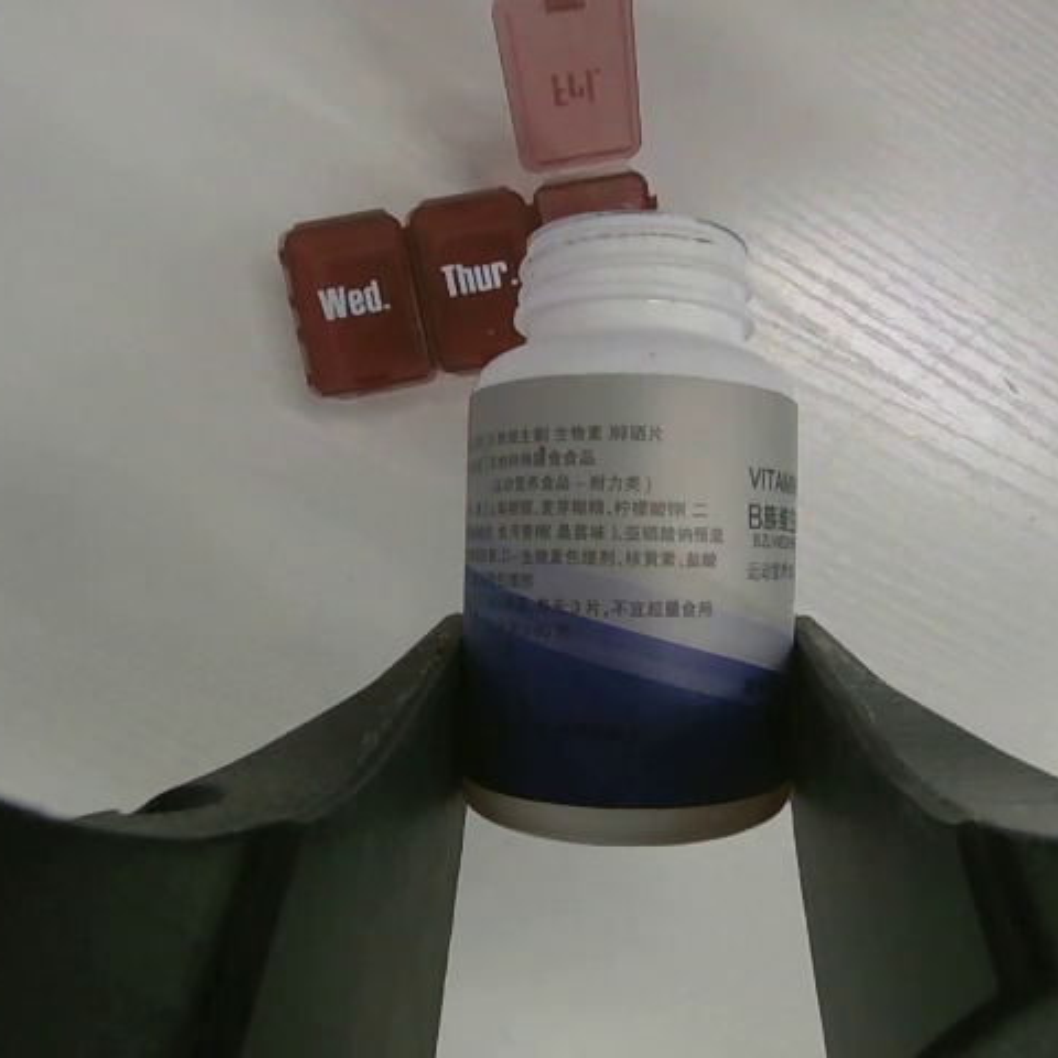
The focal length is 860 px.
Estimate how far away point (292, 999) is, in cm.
6.9
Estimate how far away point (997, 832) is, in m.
0.060
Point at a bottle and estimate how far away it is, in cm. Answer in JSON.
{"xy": [631, 439], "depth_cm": 11.1}
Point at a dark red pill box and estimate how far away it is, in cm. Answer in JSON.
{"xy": [353, 298], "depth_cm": 19.4}
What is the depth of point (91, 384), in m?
0.211
